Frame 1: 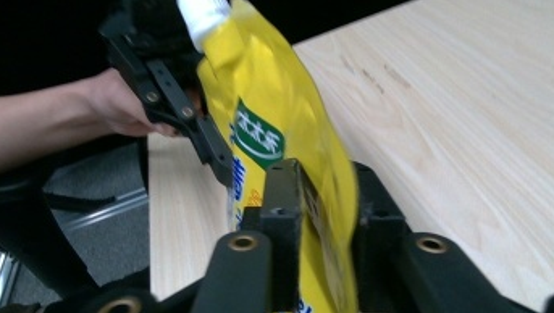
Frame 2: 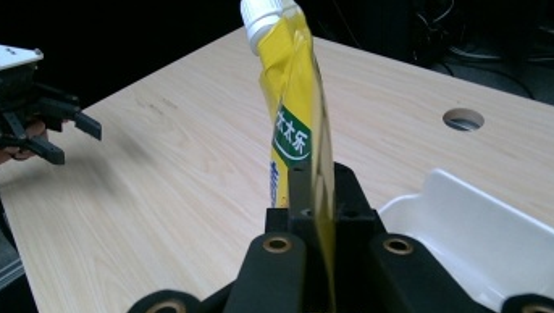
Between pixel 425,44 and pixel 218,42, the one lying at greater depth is pixel 425,44.
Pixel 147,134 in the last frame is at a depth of 0.57 m.
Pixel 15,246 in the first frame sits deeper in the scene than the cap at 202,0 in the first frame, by 0.31 m.
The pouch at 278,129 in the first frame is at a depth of 0.12 m.
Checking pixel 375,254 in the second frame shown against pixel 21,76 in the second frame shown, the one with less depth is pixel 375,254 in the second frame shown.
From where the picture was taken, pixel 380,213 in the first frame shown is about 0.08 m away.
